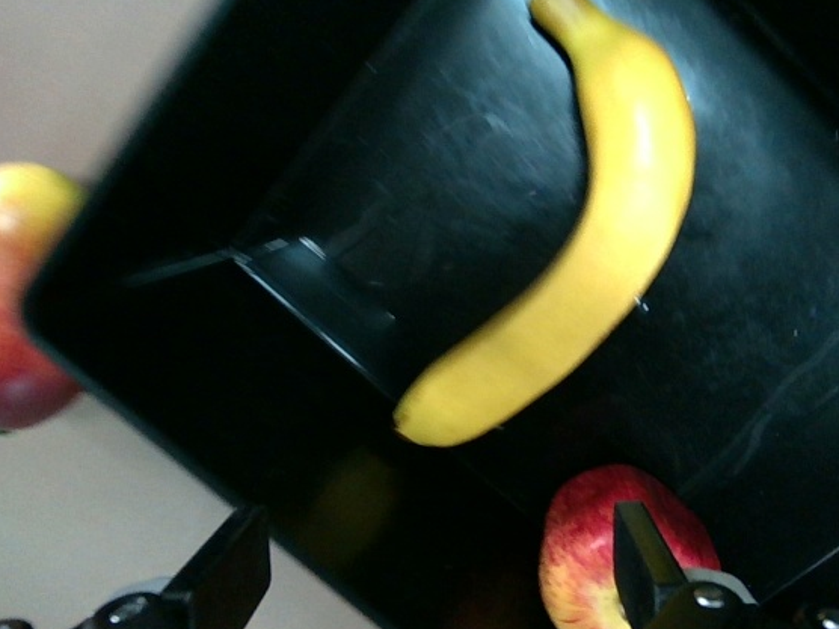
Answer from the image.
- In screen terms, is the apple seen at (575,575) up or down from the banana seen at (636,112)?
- Down
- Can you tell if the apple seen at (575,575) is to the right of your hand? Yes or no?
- Yes
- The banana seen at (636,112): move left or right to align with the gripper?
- Left
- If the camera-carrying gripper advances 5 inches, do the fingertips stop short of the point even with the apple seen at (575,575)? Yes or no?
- No
